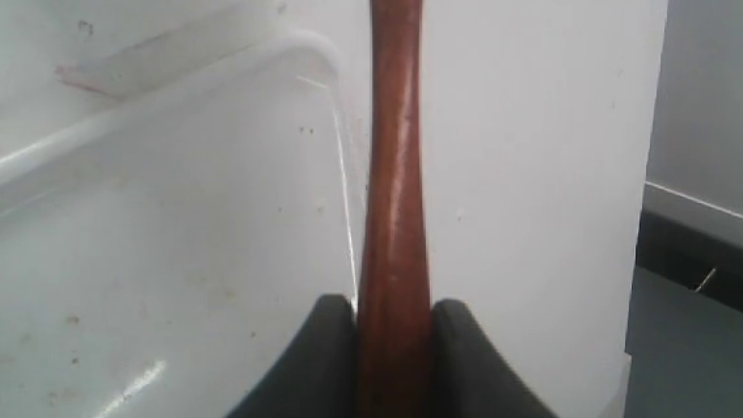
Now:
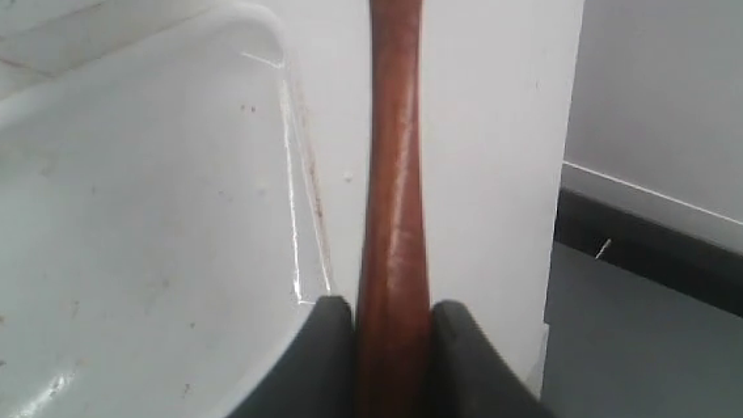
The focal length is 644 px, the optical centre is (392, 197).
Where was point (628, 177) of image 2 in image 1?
[723, 203]
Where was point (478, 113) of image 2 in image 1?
[546, 134]
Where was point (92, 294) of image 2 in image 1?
[159, 300]
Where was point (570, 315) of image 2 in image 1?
[660, 347]
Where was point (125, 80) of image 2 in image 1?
[190, 103]
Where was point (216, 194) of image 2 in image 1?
[276, 210]
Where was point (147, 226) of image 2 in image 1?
[210, 238]
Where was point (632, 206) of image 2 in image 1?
[728, 233]
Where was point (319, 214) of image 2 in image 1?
hidden
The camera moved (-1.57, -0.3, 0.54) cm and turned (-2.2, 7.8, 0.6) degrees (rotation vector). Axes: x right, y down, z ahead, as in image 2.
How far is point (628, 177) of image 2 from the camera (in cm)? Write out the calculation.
Same point in image 1: (723, 203)
Lens distortion: small
Corrected for the turn = (723, 203) rotated by (2.2, -7.8, -0.6) degrees = (619, 176)
Disparity in x = 619 - 628 = -9 px, too small to triangulate
Depth by eye ≈ 109.1 cm
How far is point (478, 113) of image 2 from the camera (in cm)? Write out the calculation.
Same point in image 1: (546, 134)
Lens distortion: small
Corrected for the turn = (546, 134) rotated by (2.2, -7.8, -0.6) degrees = (455, 109)
Disparity in x = 455 - 478 = -23 px
Pixels from centre = 455 - 392 = 63 px
Depth = (focal length · move right - pixels from centre · move ahead) / disparity = (644 · (-1.57) - 63 · 0.54) / (-23) = (-1011.08 - 34.02) / (-23) = -1045.1 / (-23) = 45.4 cm
